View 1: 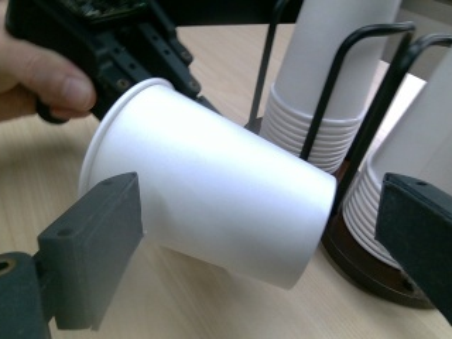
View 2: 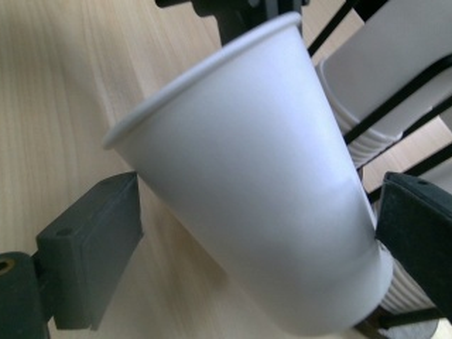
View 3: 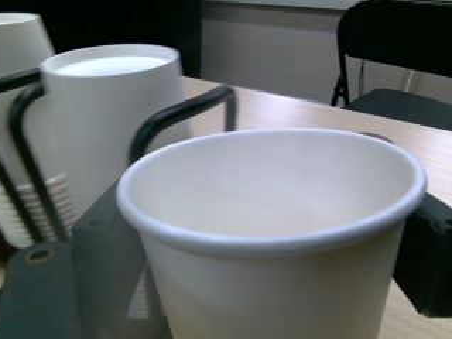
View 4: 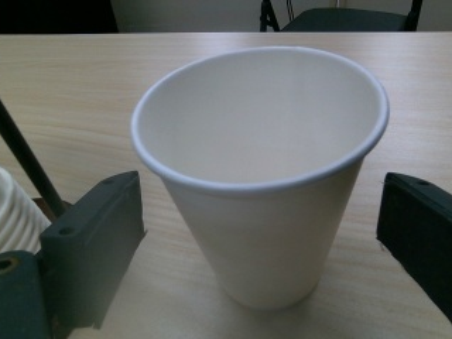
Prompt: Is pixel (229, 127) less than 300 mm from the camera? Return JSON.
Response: {"value": true}

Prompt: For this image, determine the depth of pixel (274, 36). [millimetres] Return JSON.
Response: {"value_mm": 375}

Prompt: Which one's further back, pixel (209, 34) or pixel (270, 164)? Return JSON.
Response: {"value": "pixel (209, 34)"}

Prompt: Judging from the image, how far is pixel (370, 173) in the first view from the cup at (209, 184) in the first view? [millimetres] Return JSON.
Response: {"value_mm": 116}

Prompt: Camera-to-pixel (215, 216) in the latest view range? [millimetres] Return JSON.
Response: {"value_mm": 83}

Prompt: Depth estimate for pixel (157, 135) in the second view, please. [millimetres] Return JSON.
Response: {"value_mm": 88}

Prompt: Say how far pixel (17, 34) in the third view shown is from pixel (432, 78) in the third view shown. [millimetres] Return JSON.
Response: {"value_mm": 1518}

